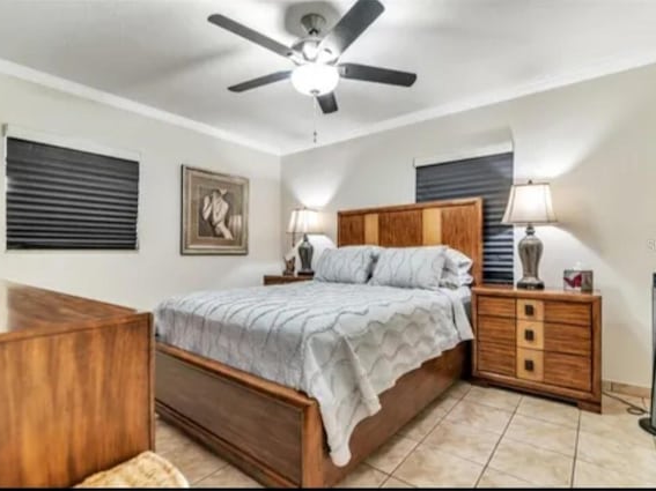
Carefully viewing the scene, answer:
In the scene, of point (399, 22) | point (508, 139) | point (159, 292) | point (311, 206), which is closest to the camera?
point (399, 22)

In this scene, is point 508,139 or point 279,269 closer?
point 508,139

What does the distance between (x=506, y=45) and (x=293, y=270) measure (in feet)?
10.3

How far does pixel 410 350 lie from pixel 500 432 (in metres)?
0.69

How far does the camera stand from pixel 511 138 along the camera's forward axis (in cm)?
312

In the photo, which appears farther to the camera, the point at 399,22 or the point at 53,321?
the point at 399,22

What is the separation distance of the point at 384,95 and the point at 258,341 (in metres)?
2.52

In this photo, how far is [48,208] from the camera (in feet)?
9.99

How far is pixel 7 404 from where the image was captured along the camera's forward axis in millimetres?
774

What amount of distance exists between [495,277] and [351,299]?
1651 mm

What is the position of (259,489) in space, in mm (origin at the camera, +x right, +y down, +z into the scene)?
(-293, 1052, 1598)

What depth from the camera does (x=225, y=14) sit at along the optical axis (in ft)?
7.25

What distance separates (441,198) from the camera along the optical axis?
11.7 ft

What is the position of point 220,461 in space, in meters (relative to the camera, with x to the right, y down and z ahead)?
(-0.52, 1.05, 1.81)

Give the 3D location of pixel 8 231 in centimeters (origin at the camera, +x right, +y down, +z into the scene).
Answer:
(-239, -10, 285)

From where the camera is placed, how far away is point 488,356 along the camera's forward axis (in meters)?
2.70

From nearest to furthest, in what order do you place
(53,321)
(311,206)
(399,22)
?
(53,321)
(399,22)
(311,206)

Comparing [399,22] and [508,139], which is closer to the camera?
[399,22]

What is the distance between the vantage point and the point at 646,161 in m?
2.51

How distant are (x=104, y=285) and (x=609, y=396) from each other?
13.4 ft

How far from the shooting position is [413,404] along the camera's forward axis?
2137mm

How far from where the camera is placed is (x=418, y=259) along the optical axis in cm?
298

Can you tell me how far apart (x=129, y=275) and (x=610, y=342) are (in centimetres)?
405
